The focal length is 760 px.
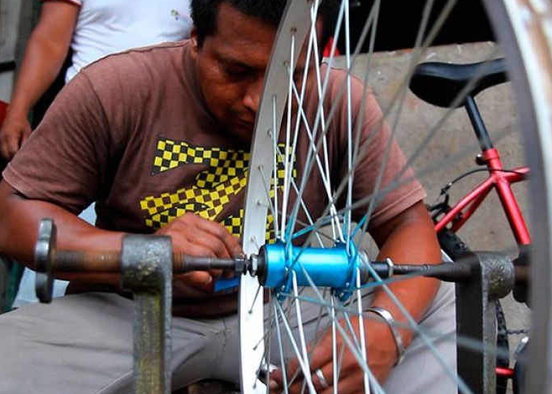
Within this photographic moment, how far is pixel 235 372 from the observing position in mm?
1236

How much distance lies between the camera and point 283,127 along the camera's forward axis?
3.74 feet

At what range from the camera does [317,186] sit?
1.21m

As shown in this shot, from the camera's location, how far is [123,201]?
3.75ft

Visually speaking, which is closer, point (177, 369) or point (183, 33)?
point (177, 369)

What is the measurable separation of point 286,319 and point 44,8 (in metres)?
1.03

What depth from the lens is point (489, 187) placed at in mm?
1602

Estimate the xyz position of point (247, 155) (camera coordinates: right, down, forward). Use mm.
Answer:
(-45, -65, 1184)

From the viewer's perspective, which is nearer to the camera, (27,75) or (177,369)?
(177,369)

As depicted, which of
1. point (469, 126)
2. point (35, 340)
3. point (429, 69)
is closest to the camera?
point (35, 340)

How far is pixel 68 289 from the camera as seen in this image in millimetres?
1223

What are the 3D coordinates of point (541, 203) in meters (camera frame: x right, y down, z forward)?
(0.13, 0.00, 0.38)

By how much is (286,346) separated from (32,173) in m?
0.47

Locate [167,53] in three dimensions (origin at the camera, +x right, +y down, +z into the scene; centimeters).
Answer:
(-17, -23, 119)

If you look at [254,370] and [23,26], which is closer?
[254,370]

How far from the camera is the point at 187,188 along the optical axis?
1146 millimetres

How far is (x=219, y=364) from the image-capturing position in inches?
48.4

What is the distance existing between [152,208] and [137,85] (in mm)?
185

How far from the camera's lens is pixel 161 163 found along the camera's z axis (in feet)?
3.71

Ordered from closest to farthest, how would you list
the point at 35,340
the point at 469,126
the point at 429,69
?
the point at 35,340 < the point at 429,69 < the point at 469,126

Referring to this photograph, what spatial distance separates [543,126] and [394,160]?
2.76ft

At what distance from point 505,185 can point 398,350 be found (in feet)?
2.12

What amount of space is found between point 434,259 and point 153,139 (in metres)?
0.46
